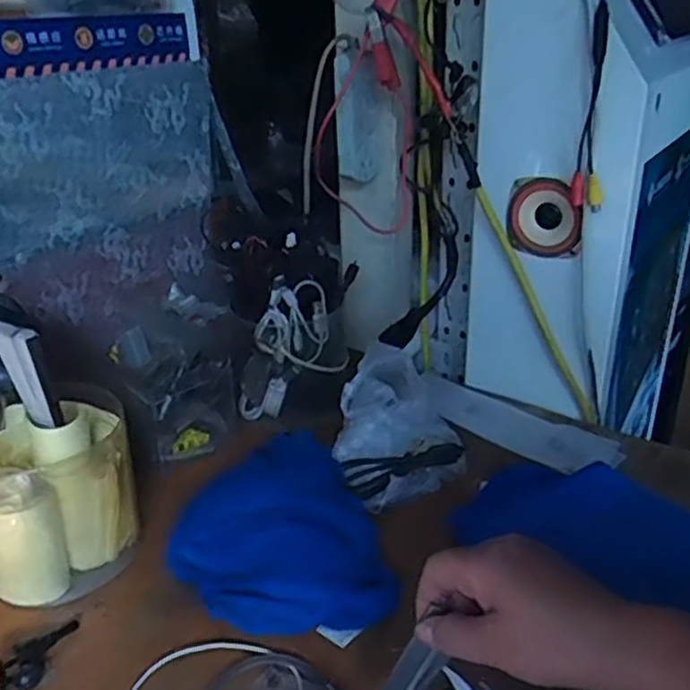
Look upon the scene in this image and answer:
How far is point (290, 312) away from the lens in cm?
66.9

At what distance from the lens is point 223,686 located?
18.28 inches

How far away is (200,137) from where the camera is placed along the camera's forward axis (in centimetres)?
84.9

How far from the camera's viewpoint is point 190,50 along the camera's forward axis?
2.674ft

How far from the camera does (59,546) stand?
534 mm

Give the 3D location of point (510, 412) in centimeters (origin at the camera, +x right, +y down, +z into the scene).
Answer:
(17.0, 6.9, 73.1)

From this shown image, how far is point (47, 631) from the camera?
503 millimetres

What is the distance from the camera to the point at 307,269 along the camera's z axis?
2.258ft

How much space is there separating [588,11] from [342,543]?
478 mm

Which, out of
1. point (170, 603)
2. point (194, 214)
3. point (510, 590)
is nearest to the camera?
point (510, 590)

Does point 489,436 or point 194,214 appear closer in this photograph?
point 489,436

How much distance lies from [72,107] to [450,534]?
545 mm

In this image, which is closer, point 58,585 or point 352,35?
point 58,585

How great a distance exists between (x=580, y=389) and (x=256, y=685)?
1.422ft

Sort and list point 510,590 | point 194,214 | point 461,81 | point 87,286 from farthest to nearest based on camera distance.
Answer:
point 194,214, point 87,286, point 461,81, point 510,590

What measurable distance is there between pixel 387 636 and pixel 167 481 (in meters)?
0.255

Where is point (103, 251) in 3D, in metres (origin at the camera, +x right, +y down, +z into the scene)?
(-0.263, -0.102, 0.774)

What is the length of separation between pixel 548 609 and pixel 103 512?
346 mm

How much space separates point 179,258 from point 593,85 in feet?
1.630

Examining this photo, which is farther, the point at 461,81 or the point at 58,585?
the point at 461,81

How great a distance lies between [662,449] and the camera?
2.202ft

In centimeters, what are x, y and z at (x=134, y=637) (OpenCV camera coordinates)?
(-14.8, 20.6, 50.0)

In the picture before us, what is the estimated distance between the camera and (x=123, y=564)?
0.562 meters
